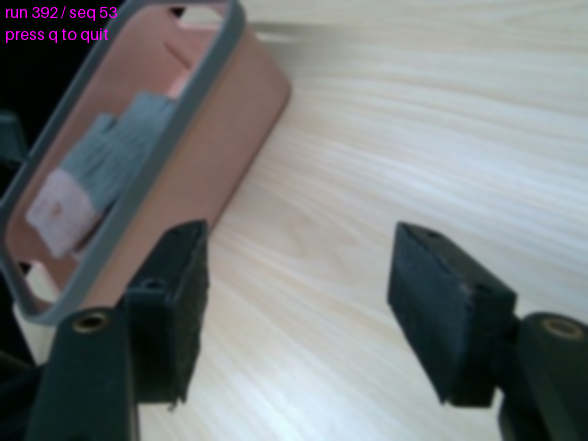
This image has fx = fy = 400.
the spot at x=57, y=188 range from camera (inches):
12.2
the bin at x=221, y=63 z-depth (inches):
10.3
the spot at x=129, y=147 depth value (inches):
11.8
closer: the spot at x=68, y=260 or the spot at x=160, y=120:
spot at x=160, y=120
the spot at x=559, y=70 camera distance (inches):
8.9
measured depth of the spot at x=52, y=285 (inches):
13.5
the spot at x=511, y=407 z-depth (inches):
2.7
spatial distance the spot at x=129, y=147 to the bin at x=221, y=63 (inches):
4.0
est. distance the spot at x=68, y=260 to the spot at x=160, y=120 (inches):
7.0
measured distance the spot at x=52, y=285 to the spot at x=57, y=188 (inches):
3.8
